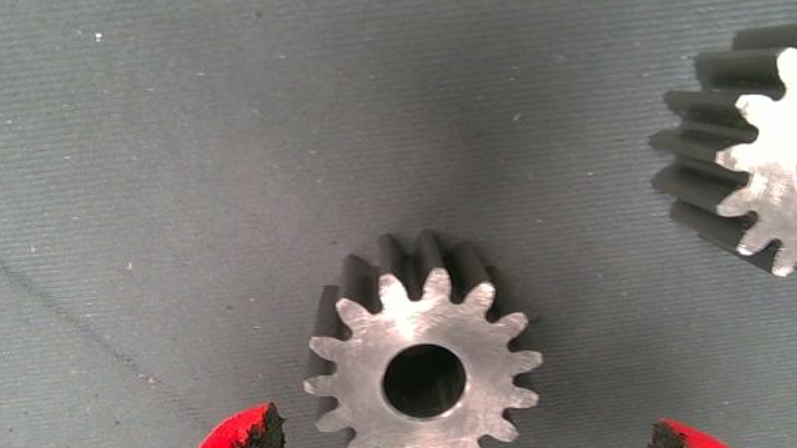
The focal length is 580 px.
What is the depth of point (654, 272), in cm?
12.3
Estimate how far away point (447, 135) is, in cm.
11.0
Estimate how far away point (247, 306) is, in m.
0.119
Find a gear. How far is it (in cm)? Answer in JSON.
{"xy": [422, 385], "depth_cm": 11.2}
